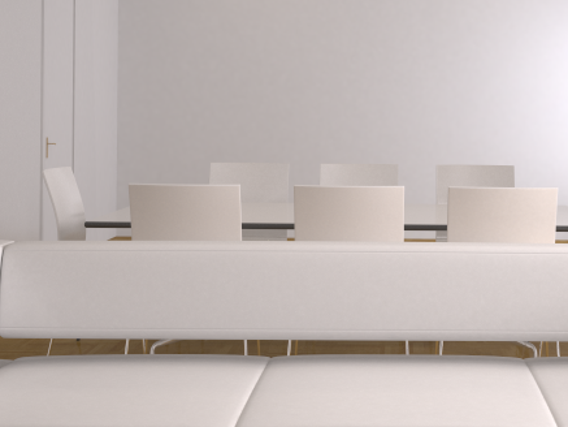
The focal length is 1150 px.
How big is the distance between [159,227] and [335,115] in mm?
6419

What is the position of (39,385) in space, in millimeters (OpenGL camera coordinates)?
(-623, -440, -3129)

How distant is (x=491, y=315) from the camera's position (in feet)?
10.7

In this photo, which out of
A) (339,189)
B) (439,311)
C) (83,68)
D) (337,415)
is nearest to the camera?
(337,415)

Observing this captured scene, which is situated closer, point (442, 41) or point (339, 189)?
point (339, 189)

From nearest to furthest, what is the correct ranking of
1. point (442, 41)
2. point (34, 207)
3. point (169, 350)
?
1. point (169, 350)
2. point (34, 207)
3. point (442, 41)

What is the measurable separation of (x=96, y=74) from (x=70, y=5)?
3.54 ft

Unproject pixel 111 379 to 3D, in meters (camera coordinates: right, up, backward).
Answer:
(-0.45, -0.43, -3.18)

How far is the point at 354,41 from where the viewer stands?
442 inches

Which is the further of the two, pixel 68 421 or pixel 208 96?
pixel 208 96

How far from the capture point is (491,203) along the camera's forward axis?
487cm

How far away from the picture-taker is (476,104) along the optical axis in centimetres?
1118

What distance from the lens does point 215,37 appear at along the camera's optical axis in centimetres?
1137

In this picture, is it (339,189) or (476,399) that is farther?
(339,189)

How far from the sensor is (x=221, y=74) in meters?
11.4

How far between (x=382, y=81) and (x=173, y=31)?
2.10m

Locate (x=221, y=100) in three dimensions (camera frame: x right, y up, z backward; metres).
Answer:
(-0.60, 1.10, -11.41)

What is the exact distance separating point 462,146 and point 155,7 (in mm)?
3298

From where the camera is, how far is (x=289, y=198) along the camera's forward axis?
1144cm

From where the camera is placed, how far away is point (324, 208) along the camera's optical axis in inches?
195

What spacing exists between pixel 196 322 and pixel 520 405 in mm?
978

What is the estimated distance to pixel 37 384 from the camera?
3145 mm

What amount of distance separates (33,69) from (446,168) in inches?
126
